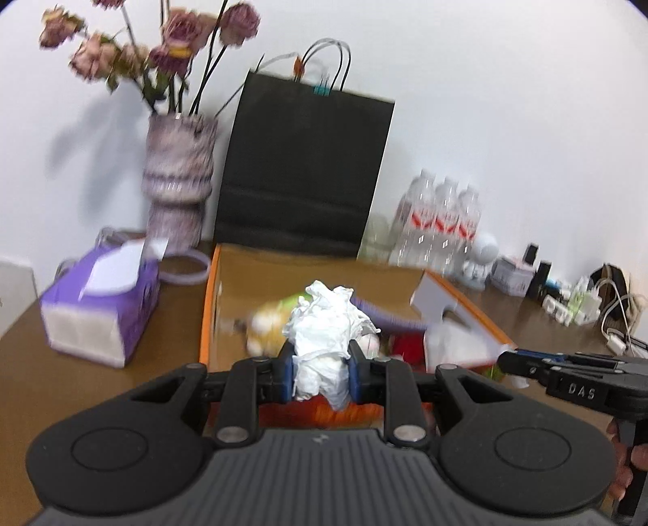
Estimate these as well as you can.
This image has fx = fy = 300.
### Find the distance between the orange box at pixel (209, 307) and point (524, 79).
About 84.5 centimetres

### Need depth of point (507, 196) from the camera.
About 65.1 centimetres

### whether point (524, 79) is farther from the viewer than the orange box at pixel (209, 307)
Yes

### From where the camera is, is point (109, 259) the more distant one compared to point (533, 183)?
No

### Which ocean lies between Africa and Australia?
The Indian Ocean lies between Africa and Australia.

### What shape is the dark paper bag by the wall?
It is a flat, upright rectangle with looped handles on top.

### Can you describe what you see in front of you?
A black gripper is holding a crumpled white piece of material above an open box on a brown surface. Behind it are a vase of pinkish flowers, a dark paper bag and some clear bottles against a white wall. A purple and white tissue pack sits on the left, and small items and cables are on the right.

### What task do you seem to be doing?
Moving a crumpled white item, perhaps tidying up

